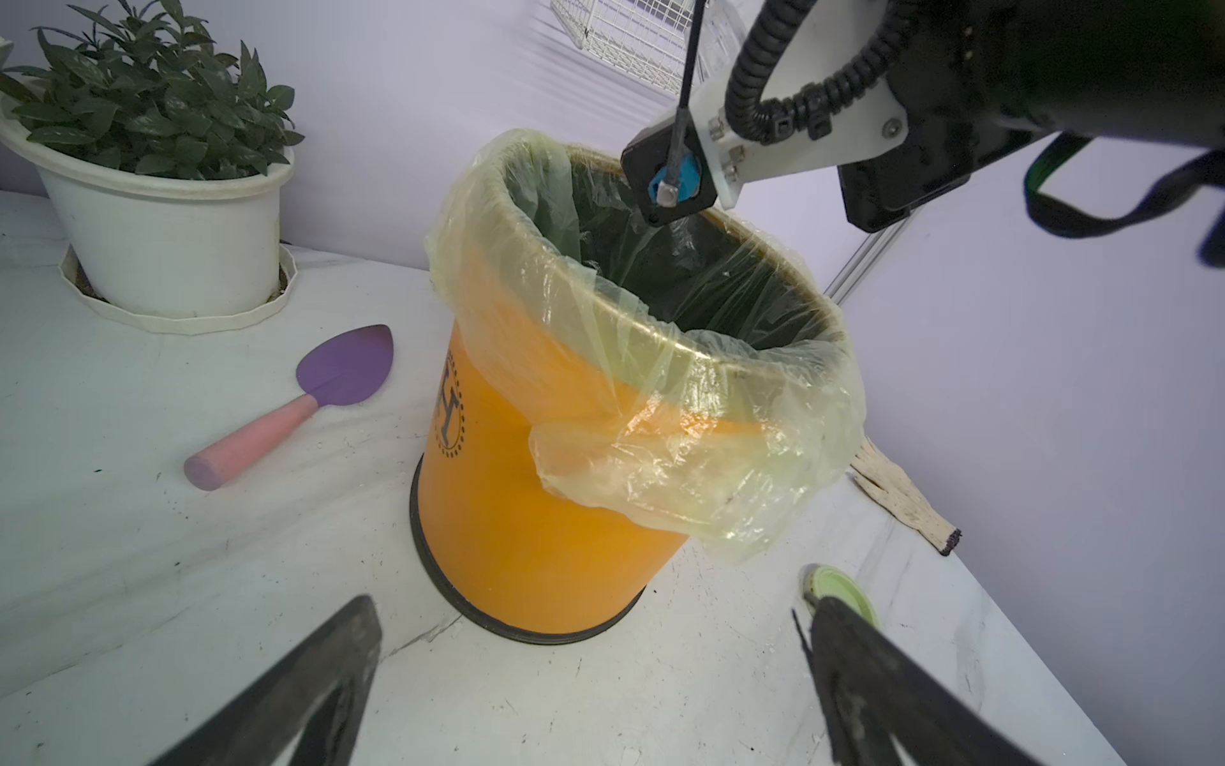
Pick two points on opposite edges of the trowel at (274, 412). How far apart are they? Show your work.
True size ≈ 19.6 cm
Edges: (183, 467), (392, 342)
Apparent size = √((392 − 183)² + (467 − 342)²) = 244 px
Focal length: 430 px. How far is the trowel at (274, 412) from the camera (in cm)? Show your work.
Depth = focal length × true size ÷ apparent size = 430 × 19.6 ÷ 244 = 34.5 cm
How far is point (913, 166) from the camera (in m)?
0.166
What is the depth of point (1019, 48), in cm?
10.1
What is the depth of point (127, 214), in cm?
30.5
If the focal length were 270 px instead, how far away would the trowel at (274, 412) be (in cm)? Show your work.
Depth = focal length × true size ÷ apparent size = 270 × 19.6 ÷ 244 = 21.7 cm
